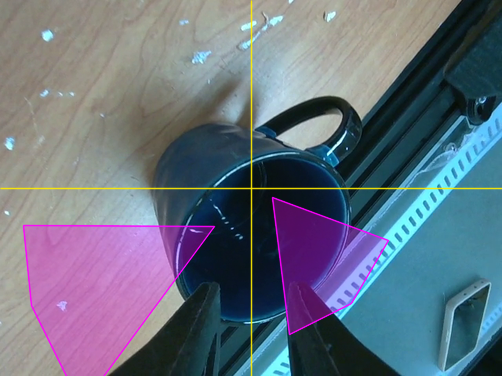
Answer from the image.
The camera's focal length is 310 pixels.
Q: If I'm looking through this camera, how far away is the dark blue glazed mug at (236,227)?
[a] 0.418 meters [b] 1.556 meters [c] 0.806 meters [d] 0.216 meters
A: [d] 0.216 meters
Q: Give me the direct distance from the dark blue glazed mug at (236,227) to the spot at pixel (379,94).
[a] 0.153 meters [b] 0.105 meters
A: [a] 0.153 meters
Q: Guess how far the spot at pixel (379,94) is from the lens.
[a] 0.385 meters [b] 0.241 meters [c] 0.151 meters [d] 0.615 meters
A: [b] 0.241 meters
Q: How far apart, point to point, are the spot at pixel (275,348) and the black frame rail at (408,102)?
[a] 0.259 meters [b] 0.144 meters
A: [a] 0.259 meters
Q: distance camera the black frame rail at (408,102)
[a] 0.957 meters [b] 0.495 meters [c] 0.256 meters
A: [c] 0.256 meters
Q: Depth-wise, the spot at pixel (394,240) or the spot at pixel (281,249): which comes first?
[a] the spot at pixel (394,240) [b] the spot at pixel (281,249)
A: [b] the spot at pixel (281,249)
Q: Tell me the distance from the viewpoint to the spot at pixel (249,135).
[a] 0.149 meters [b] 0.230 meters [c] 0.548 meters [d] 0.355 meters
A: [a] 0.149 meters
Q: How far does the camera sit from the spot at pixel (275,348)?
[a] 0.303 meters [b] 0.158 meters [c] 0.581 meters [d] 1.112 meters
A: [a] 0.303 meters
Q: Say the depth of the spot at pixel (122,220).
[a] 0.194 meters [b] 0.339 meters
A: [a] 0.194 meters
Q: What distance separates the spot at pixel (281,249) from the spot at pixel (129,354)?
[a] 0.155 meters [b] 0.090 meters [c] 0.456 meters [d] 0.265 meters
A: [a] 0.155 meters
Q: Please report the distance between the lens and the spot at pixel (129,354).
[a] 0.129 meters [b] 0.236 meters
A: [b] 0.236 meters
